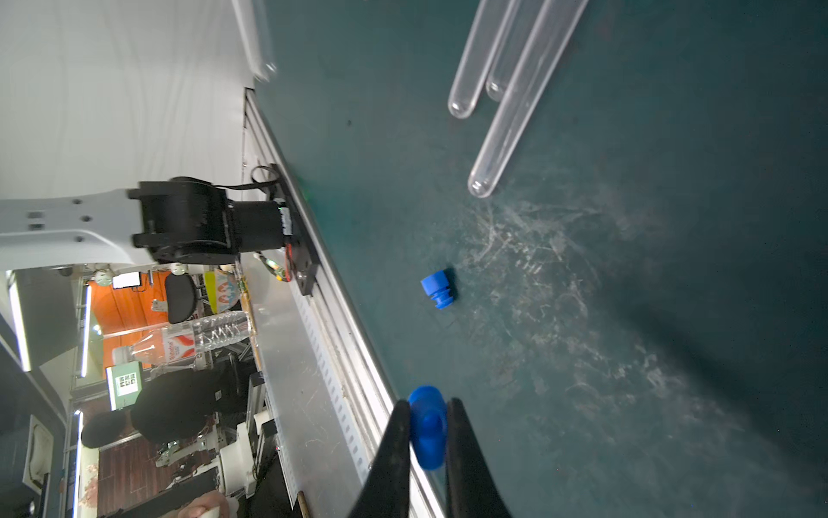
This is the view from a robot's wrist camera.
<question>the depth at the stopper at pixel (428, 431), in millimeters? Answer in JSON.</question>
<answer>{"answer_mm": 84}</answer>
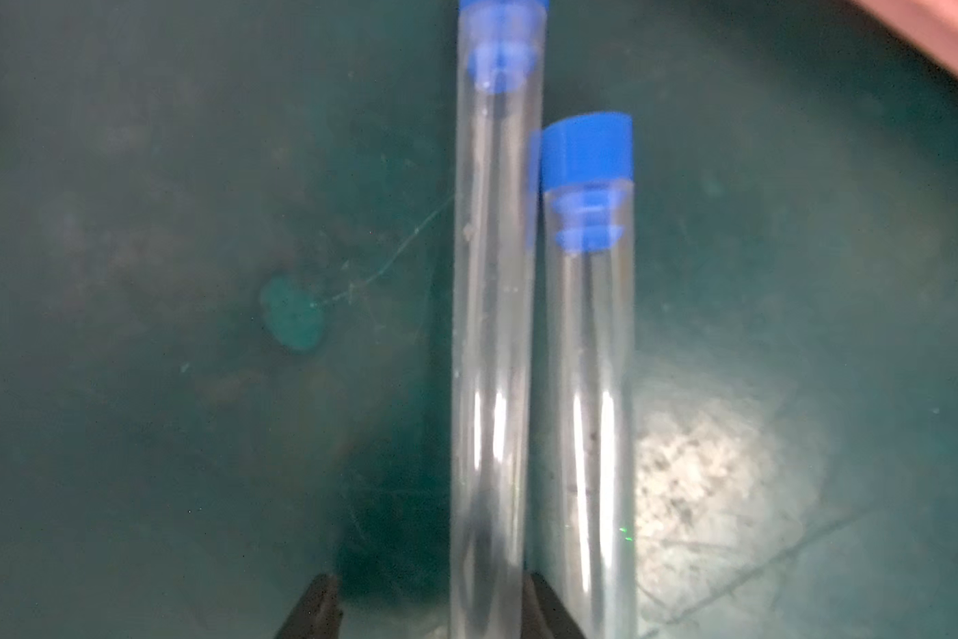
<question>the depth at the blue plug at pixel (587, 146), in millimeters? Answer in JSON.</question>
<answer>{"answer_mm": 79}</answer>
